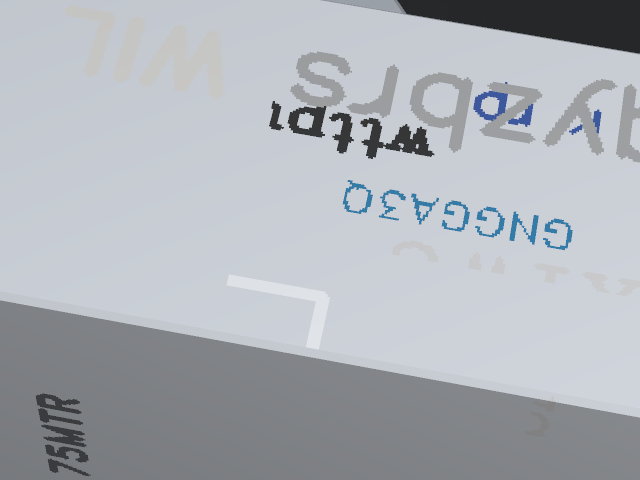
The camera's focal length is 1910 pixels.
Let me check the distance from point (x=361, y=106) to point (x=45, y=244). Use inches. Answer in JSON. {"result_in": 2}
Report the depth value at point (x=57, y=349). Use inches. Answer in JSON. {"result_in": 10}
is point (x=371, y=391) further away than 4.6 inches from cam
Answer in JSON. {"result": true}
